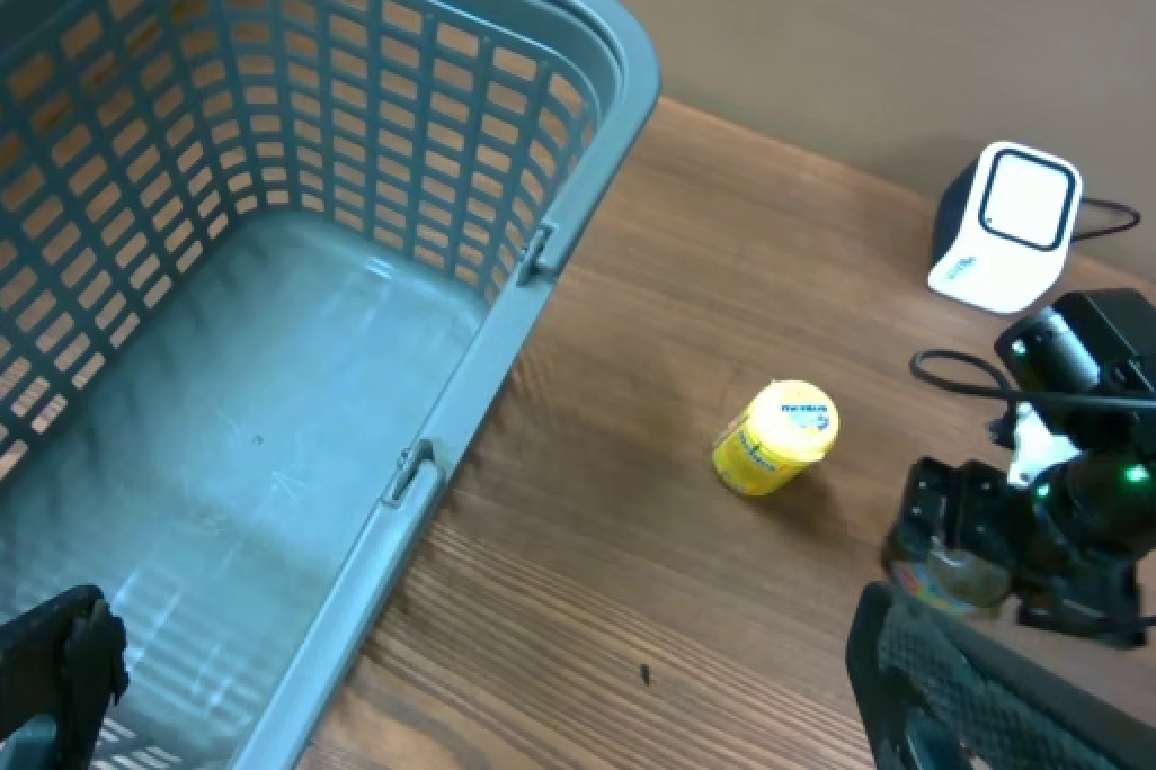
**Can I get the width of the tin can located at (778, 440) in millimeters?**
Width-wise, the tin can located at (778, 440) comes in at 51 millimetres.

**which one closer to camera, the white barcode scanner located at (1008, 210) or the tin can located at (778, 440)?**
Checking the white barcode scanner located at (1008, 210) against the tin can located at (778, 440), the one with less depth is the tin can.

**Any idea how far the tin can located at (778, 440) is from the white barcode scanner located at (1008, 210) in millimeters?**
The actual distance between the tin can located at (778, 440) and the white barcode scanner located at (1008, 210) is close to 347 millimetres.

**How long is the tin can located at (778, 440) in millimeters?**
At full length, the tin can located at (778, 440) measures close to 97 millimetres.

